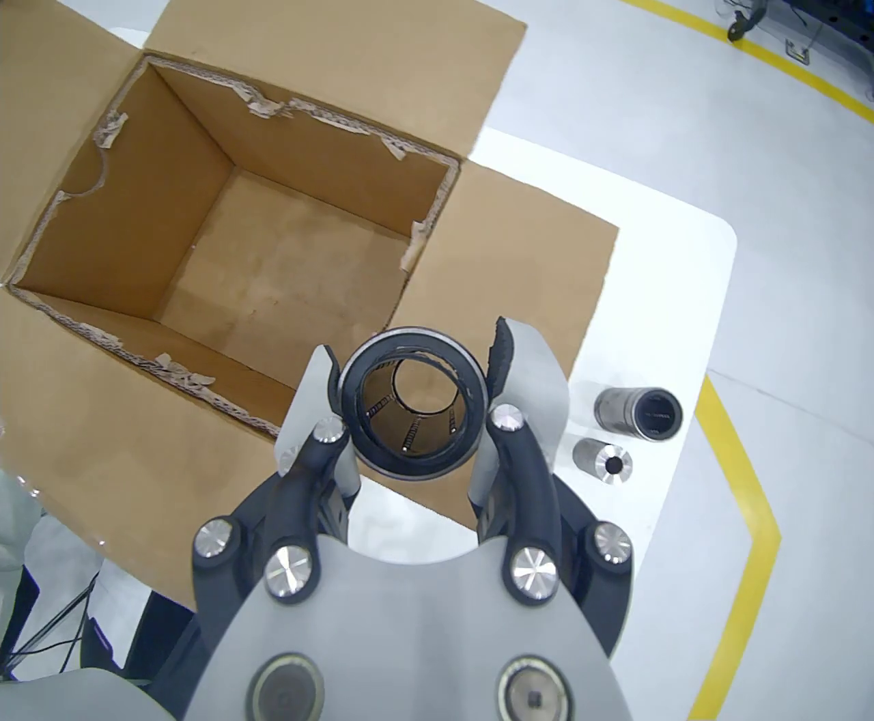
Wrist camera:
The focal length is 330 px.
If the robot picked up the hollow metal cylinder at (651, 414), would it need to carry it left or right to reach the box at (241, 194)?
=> left
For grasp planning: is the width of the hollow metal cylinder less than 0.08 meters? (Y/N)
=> Y.
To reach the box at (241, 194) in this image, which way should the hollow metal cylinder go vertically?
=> up
